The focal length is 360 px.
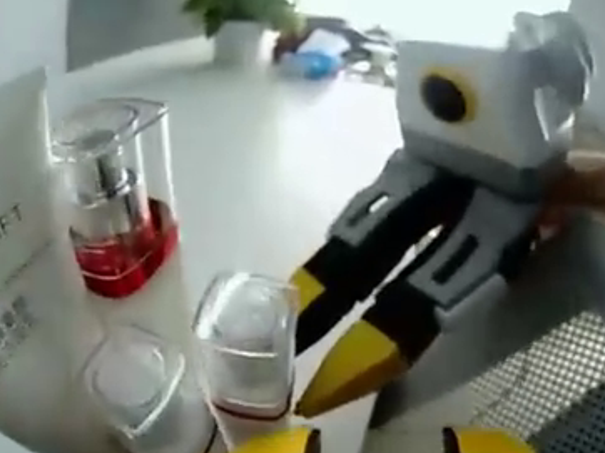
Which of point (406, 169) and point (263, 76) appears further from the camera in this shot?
point (263, 76)

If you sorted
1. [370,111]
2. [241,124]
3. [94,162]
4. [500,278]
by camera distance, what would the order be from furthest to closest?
[370,111], [241,124], [500,278], [94,162]

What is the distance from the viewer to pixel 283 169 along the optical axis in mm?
419

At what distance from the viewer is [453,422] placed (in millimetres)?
158

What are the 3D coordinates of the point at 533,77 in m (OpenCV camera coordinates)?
(0.078, -0.057, 0.099)

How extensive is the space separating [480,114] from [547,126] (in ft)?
0.09

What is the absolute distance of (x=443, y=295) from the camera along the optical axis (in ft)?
0.40

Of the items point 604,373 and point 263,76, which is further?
point 263,76

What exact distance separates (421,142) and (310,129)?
0.40 meters

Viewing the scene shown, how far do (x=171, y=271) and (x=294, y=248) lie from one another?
0.636 ft

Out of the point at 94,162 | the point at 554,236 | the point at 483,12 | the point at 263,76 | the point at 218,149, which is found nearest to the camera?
the point at 94,162

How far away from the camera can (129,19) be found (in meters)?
1.92

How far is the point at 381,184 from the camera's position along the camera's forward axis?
0.17 meters

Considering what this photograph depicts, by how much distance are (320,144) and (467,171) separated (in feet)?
1.20

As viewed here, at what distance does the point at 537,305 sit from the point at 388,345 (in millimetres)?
88

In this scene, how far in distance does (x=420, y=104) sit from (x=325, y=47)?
0.79 metres

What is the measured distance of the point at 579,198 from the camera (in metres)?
0.15

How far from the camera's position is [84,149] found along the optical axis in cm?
7.9

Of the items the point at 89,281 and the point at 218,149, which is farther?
the point at 218,149

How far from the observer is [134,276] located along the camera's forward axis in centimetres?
9.7

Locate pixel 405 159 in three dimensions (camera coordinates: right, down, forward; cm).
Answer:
(5.1, -3.5, 17.4)

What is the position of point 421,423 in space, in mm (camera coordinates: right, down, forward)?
(66, 114, 173)

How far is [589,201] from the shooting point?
152 mm
